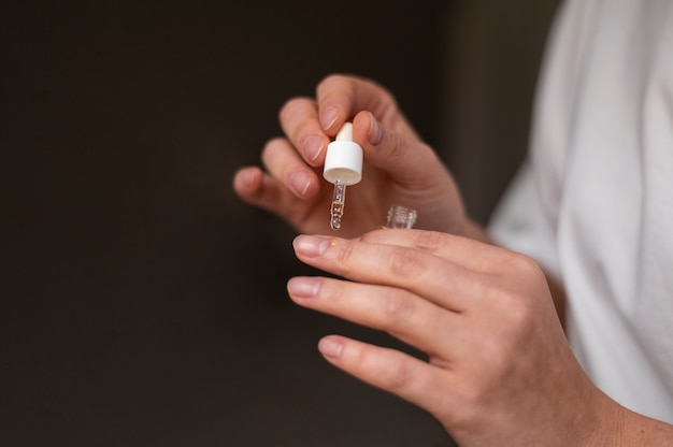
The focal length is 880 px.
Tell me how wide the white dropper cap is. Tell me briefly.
Somewhere near 1.6 cm.
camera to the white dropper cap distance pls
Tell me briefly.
Around 38.3 cm.
